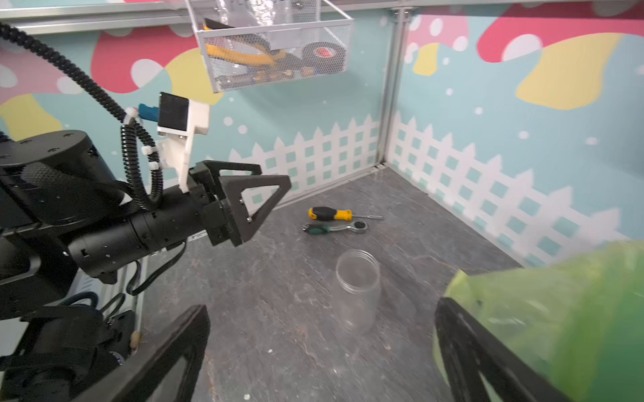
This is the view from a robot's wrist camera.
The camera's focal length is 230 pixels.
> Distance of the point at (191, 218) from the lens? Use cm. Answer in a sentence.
From where the picture was taken, the point at (191, 218) is about 24.1 centimeters away.
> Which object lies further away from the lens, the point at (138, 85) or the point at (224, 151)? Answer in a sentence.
Looking at the point at (138, 85) and the point at (224, 151), the one further back is the point at (224, 151).
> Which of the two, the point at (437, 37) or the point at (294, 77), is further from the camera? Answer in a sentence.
Out of the point at (437, 37) and the point at (294, 77), the one further from the camera is the point at (437, 37).
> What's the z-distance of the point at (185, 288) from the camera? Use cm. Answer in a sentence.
The z-distance from the camera to the point at (185, 288) is 45.7 centimeters.
